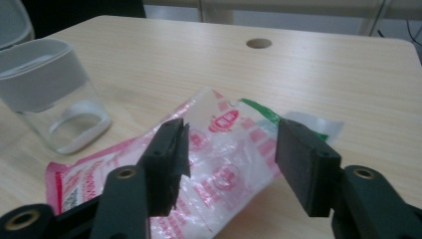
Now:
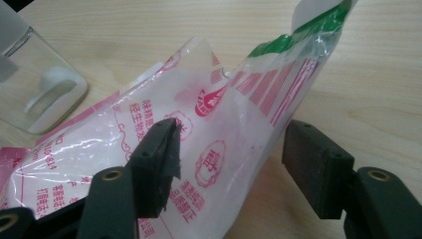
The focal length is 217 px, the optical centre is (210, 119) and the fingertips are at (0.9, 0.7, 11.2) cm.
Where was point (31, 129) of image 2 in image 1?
[60, 150]
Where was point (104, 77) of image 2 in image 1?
[123, 116]
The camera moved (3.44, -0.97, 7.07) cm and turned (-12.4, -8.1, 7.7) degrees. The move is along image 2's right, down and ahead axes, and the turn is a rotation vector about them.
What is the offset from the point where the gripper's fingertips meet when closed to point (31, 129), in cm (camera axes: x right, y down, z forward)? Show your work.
Match in image 1: (60, 150)
Lens distortion: small
Corrected for the turn = (60, 150) rotated by (12.4, 8.1, -7.7) degrees = (105, 118)
Disparity in x = 105 - 31 = 74 px
Pixels from centre = 105 - 210 = -105 px
Depth = (focal length · move right - pixels from centre · move ahead) / disparity = (217 · 3.44 - (-105) · 7.07) / 74 = (746.48 - (-742.35)) / 74 = 1488.83 / 74 = 20.1 cm
Right of the camera ≈ -16.8 cm
Down from the camera ≈ 1.0 cm
From the fingertips = (right, down, depth) - fingertips = (-16.8, 1.0, 20.1) - (0.9, 0.7, 11.2) = (-17.7, 0.3, 8.9) cm
Is that point where the fingertips would close? no
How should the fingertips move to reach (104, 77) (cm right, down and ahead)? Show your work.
Match in image 1: (123, 116)
Lens distortion: small
Corrected for the turn = (123, 116) rotated by (12.4, 8.1, -7.7) degrees = (153, 79)
Disparity in x = 153 - 104 = 49 px
Pixels from centre = 153 - 210 = -57 px
Depth = (focal length · move right - pixels from centre · move ahead) / disparity = (217 · 3.44 - (-57) · 7.07) / 49 = (746.48 - (-402.99)) / 49 = 1149.47 / 49 = 23.5 cm
Right of the camera = (x - centre x) · depth / focal length = (104 - 210) · 23.5 / 217 = -11.5 cm
Down from the camera = (y - centre y) · depth / focal length = (77 - 119) · 23.5 / 217 = -4.5 cm
From the fingertips = (right, down, depth) - fingertips = (-11.5, -4.5, 23.5) - (0.9, 0.7, 11.2) = (-12.4, -5.2, 12.3) cm
Is that point where the fingertips would close? no
